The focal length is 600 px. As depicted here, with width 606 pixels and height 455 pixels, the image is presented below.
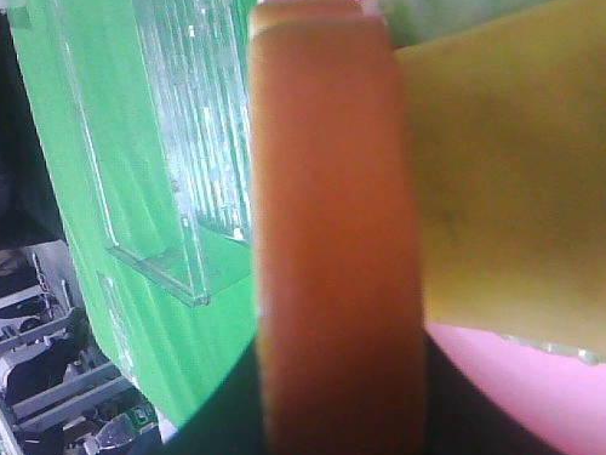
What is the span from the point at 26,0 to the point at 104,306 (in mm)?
295

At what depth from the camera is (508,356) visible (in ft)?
0.630

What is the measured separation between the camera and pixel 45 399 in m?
2.768

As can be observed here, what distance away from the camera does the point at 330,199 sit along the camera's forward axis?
71mm

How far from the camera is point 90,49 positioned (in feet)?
1.432

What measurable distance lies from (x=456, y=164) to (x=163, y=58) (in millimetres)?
248

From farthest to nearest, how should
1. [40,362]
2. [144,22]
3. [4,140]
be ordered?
1. [40,362]
2. [4,140]
3. [144,22]

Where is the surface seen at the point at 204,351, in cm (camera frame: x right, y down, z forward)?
(-6.9, 8.7, 43.7)

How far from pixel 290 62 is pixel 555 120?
0.245 feet

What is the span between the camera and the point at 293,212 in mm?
71

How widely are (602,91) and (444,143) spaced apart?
0.039 m

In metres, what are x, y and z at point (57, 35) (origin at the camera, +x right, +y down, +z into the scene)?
(-0.196, -0.153, 0.489)

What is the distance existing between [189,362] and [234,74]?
0.256 m

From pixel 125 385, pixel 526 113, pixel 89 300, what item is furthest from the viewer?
pixel 125 385

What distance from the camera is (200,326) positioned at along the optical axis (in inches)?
16.90

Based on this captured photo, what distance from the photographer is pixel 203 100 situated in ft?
1.064

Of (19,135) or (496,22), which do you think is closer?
(496,22)

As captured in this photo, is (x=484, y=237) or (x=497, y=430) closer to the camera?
(x=497, y=430)

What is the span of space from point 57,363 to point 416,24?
3.424 metres

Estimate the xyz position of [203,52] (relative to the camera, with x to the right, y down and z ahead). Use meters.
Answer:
(-0.051, -0.089, 0.309)

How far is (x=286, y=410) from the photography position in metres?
0.072

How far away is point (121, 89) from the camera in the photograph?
41.2cm

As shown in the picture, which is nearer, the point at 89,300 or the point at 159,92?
the point at 159,92
